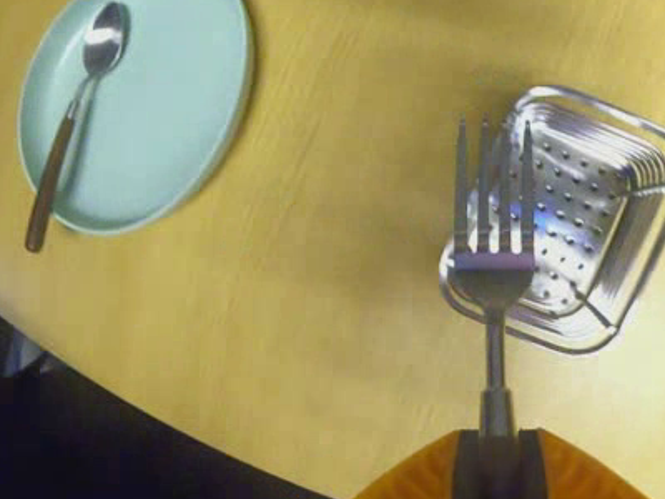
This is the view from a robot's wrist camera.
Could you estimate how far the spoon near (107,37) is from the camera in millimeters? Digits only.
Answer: 354
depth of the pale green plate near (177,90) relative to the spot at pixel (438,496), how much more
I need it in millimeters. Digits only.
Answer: 231
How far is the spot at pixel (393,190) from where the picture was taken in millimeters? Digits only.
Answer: 299
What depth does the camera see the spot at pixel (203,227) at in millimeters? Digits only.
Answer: 340
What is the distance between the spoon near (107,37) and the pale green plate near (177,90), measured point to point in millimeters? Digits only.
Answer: 93
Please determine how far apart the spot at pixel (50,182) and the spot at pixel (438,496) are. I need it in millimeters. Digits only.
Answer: 356
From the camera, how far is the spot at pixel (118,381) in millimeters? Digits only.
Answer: 372
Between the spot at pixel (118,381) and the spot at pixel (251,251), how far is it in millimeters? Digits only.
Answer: 163
